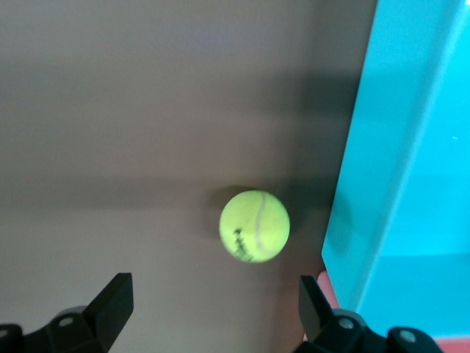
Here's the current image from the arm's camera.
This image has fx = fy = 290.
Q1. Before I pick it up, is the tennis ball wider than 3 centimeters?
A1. yes

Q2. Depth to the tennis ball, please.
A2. approx. 25.0 centimeters

